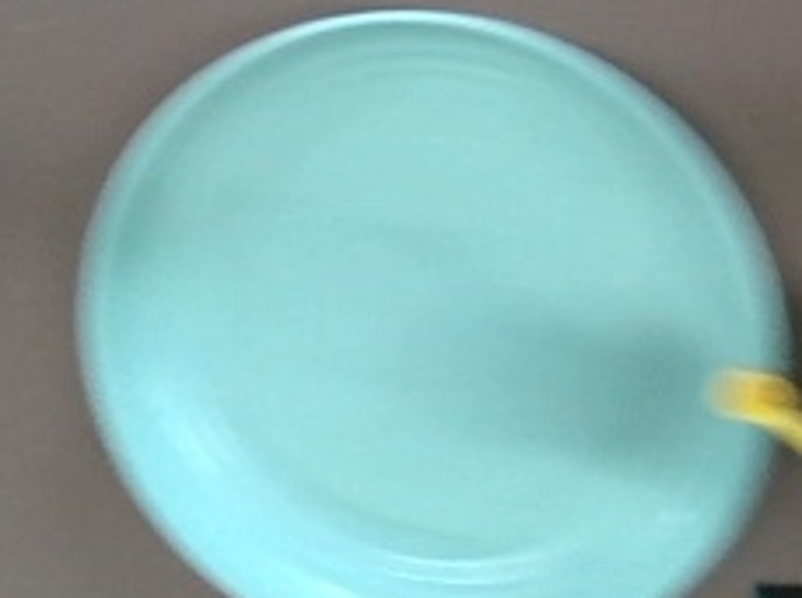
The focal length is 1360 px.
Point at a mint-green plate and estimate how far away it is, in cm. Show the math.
Position in the image: (425, 281)
Edge pixels: (83, 285), (706, 383)
Size in the image = √((706 − 83)² + (383 − 285)²) = 631 px
True size ≈ 18.2 cm
Depth = focal length × true size / size in the image = 1360 × 18.2 / 631 = 39.2 cm
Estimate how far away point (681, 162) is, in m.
0.361
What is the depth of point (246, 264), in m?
0.406
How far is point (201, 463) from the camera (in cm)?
41.5
